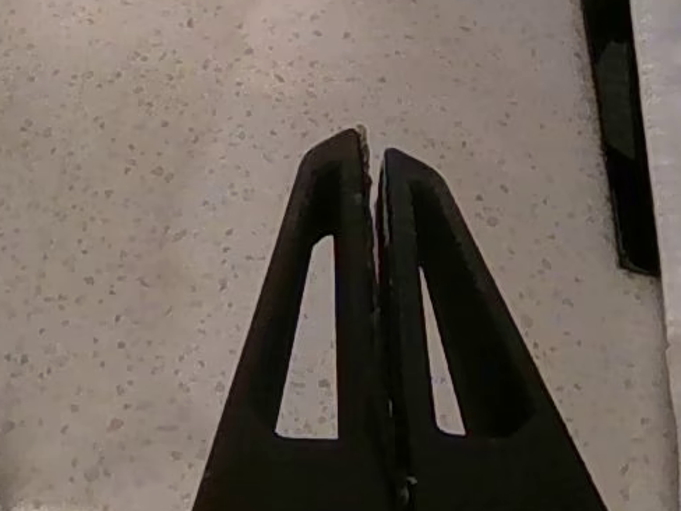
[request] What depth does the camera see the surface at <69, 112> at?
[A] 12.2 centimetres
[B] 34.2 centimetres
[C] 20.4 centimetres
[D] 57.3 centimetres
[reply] B
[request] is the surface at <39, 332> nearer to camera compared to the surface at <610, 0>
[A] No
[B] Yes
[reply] B
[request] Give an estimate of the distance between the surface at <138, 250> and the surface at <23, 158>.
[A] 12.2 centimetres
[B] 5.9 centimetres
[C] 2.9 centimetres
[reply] B
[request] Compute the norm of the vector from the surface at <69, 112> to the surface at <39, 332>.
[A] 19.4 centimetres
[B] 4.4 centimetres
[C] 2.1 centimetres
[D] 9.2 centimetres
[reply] D
